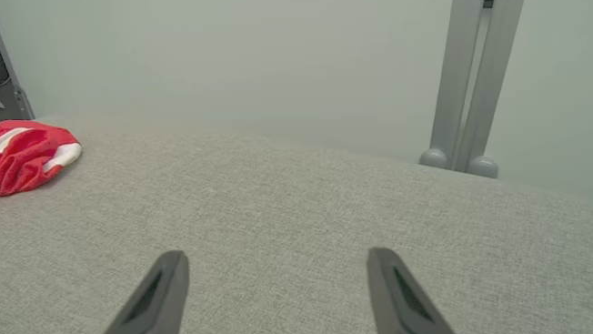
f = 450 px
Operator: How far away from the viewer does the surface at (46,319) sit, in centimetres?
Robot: 24.0 centimetres
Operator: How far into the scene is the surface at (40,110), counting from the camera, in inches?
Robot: 42.6 inches
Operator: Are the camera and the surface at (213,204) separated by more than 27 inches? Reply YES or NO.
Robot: NO
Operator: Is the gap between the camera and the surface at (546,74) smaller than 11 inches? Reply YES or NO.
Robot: NO
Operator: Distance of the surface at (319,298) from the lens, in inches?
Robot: 9.7 inches
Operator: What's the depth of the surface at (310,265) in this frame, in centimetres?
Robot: 27.2 centimetres
